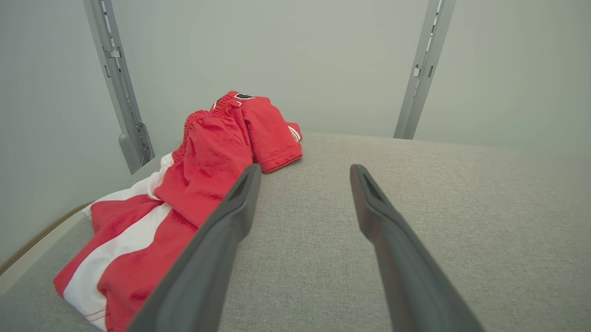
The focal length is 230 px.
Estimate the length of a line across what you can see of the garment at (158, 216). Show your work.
Real size ~ 34.7 cm
Opposite edges: (70, 303), (272, 105)
Size in pixels = sqrt((272 - 70)**2 + (303 - 105)**2) = 283 px
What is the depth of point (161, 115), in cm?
84.4
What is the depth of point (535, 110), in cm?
72.2
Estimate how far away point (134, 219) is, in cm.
23.9
